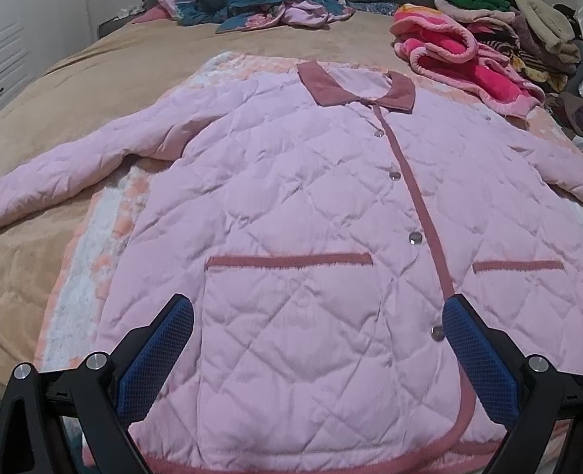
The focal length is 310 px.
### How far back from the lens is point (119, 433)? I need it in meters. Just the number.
0.047

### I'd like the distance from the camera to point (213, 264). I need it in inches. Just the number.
10.2

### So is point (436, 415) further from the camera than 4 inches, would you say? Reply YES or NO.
YES

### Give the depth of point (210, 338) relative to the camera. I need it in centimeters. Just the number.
22.1

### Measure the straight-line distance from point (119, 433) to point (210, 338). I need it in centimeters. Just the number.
18.0

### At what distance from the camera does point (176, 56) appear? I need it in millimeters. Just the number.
767

